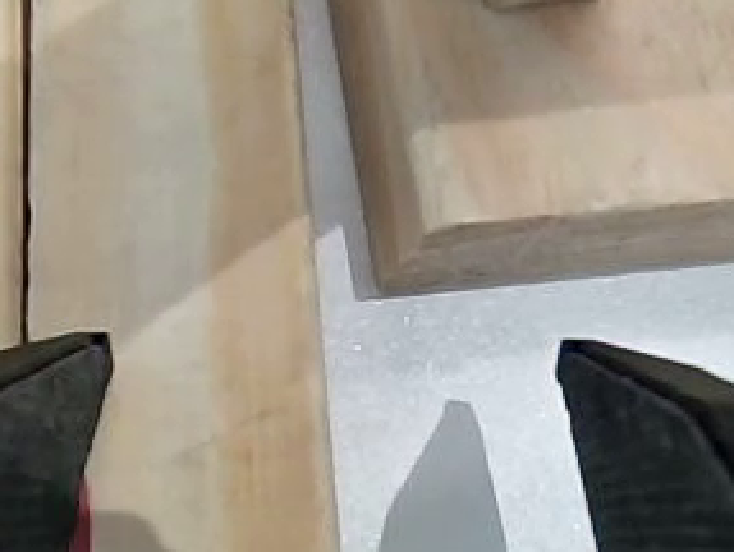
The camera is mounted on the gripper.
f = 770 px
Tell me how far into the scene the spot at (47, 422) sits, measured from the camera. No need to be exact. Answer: approx. 0.08 m
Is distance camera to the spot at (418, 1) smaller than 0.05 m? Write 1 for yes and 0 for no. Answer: 0
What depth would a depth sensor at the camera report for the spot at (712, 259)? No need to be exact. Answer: approx. 0.13 m
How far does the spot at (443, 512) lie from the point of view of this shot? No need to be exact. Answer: approx. 0.11 m
